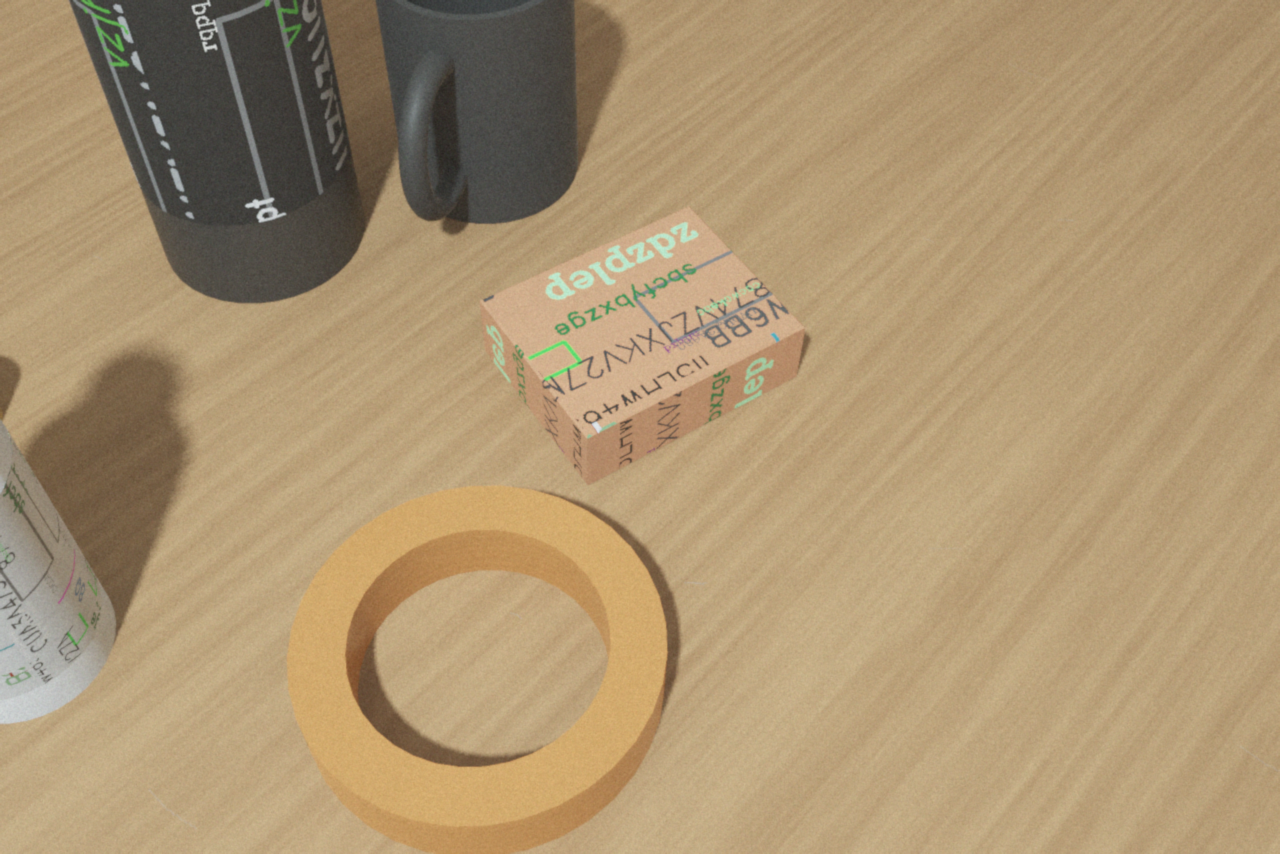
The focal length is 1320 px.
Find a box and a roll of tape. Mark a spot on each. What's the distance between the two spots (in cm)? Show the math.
Box: pixel (640, 342), depth ~ 44.5 cm
Roll of tape: pixel (426, 557), depth ~ 40.7 cm
Difference in the image plane ~ 9.5 cm
Depth difference = 44.5 - 40.7 = 3.8 cm
Straight-line distance = sqrt(difference in the image plane**2 + depth difference**2) = sqrt(9.5**2 + 3.8**2) = 10.2 cm
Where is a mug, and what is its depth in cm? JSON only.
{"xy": [482, 105], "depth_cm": 47.0}
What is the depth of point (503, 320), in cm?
44.9
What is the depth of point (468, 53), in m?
0.452
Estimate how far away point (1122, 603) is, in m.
0.420
